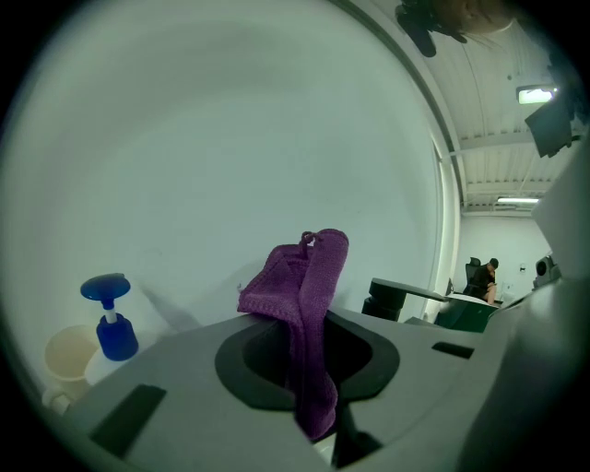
Question: If I'm looking through this camera, how far away is the spot at pixel 218,214?
Answer: 12.3 centimetres.

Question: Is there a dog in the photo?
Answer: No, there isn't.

Question: I need to know which is nearer the camera, the spot at pixel 272,132 or the spot at pixel 206,212.
Answer: The spot at pixel 206,212.

Question: which one is more distant the cloth at 301,276 or the spot at pixel 311,315
Answer: The cloth at 301,276.

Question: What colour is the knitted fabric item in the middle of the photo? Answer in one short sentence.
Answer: The knitted fabric item is purple.

Question: is the spot at pixel 226,315 more distant from the lens than the spot at pixel 377,149
Return a boolean.
Answer: False

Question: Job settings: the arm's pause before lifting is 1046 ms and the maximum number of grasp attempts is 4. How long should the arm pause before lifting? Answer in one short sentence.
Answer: The arm should pause for 1046 ms before lifting.

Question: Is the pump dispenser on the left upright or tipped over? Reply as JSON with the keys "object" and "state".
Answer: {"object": "pump dispenser", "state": "upright"}

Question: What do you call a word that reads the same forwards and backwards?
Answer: A palindrome

